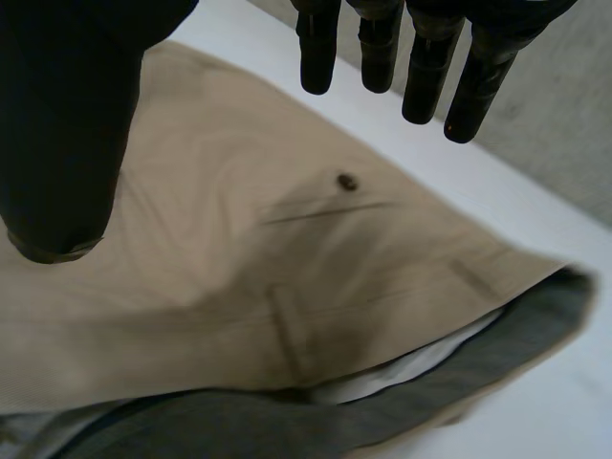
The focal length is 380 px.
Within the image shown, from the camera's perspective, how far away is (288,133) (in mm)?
405

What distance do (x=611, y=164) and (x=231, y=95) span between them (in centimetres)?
54.7

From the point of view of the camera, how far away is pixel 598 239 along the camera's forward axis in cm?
52.8

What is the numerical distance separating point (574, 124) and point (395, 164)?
0.316 m

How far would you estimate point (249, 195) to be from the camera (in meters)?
0.321

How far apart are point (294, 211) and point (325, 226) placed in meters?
0.030

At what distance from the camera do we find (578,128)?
55.2 centimetres

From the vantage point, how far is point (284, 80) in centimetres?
53.0

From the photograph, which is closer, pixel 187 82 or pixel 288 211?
pixel 288 211

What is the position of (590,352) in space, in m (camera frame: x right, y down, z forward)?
(0.250, 0.110, 0.324)

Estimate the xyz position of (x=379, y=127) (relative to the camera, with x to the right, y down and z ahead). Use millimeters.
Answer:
(107, -139, 529)

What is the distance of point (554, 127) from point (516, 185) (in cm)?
10.5

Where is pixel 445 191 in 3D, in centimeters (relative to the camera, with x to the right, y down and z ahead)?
(17.2, -4.2, 45.5)

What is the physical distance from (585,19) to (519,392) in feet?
1.699

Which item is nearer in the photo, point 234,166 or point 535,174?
point 234,166

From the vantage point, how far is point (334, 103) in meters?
0.536

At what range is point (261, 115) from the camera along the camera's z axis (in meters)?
0.413

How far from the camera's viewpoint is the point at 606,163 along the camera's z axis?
546 millimetres

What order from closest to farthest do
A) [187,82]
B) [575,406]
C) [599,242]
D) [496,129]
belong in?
[575,406], [187,82], [599,242], [496,129]

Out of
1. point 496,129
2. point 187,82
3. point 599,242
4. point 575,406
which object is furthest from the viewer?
point 496,129

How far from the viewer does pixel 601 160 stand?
0.549 metres

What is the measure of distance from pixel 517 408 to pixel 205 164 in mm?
304

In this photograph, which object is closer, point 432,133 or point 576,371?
point 576,371
